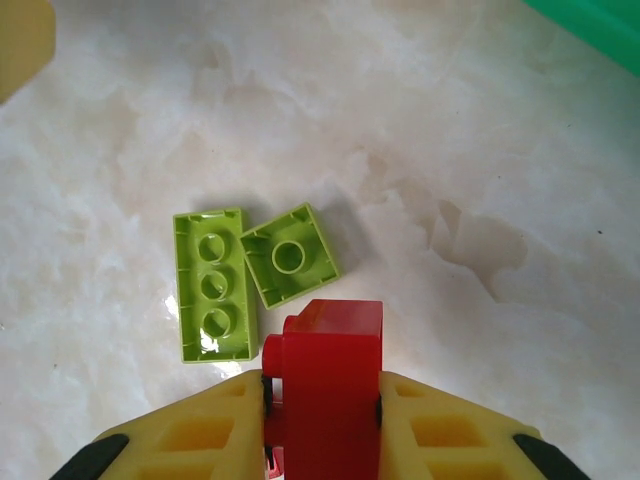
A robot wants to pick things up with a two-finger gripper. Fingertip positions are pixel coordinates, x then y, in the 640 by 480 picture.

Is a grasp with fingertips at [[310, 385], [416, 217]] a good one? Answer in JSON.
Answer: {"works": false, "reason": "slips"}

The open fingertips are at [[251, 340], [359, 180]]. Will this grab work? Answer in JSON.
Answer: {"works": true}

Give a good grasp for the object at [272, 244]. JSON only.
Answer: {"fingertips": [[227, 295], [378, 228]]}

